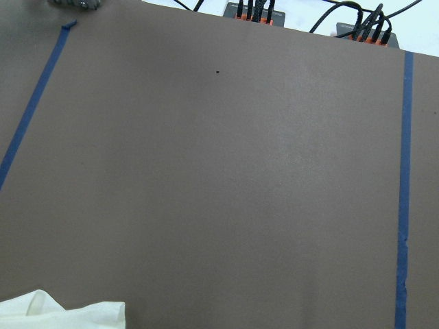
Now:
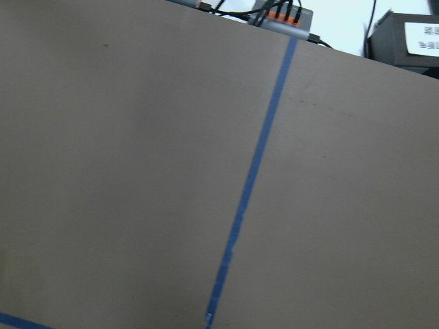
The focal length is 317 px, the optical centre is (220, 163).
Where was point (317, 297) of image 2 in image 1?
out of view
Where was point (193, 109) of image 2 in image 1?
[323, 129]
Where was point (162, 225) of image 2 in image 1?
[318, 264]
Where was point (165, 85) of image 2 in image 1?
[288, 107]
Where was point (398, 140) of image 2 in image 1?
out of view
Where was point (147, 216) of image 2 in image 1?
[297, 254]
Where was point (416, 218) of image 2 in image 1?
out of view
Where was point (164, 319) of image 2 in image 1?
out of view
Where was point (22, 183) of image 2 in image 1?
[148, 227]
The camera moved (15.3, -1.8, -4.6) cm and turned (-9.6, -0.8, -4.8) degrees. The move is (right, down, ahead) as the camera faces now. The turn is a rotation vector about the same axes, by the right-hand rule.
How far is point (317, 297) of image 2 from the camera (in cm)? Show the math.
Same point in image 1: out of view, so can't triangulate
Depth ≈ 34.7 cm
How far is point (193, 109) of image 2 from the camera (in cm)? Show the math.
Same point in image 1: (323, 129)
Lens distortion: small
With the camera's turn undone = (323, 129) rotated by (9.6, 0.8, 4.8) degrees = (336, 83)
Parallax in x = 336 − 193 = 143 px
Pixels from centre = 336 − 220 = 116 px
Depth = (focal length × move right − pixels from centre × move ahead) ÷ parallax = (317 × 15.3 − 116 × (-4.6)) ÷ 143 = (4850.1 − (-533.6)) ÷ 143 = 5383.7 ÷ 143 = 37.6 cm
